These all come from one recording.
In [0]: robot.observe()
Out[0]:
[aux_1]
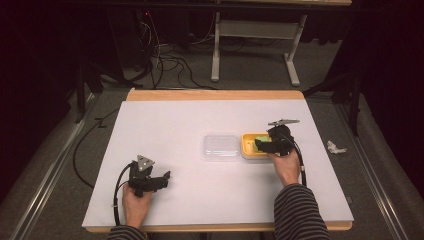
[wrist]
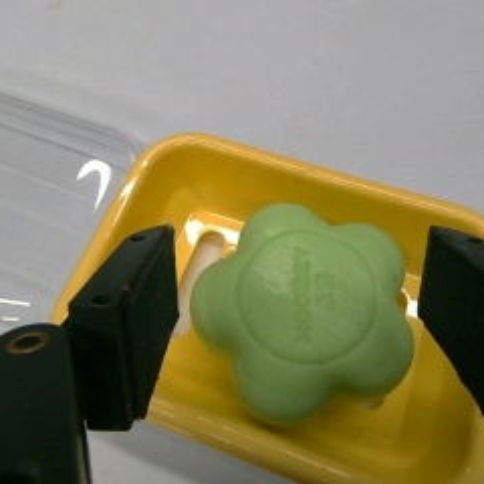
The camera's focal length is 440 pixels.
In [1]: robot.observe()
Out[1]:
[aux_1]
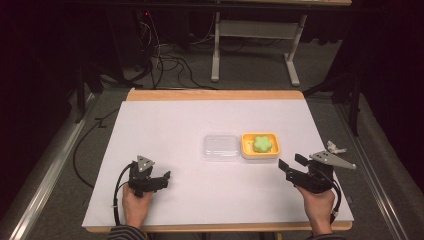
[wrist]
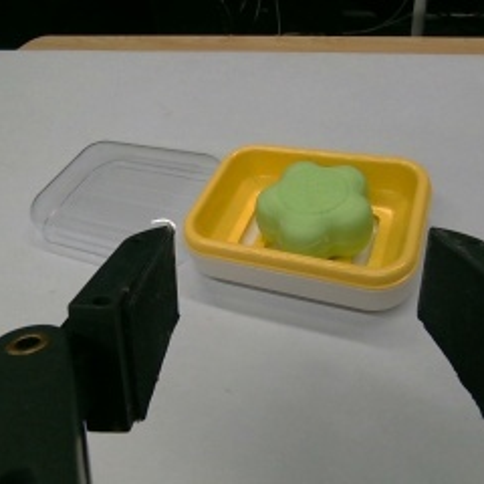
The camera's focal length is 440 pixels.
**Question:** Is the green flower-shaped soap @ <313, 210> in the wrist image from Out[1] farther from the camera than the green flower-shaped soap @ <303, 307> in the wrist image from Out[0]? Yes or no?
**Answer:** Yes.

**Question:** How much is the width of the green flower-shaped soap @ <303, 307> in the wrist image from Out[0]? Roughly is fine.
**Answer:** 2 inches.

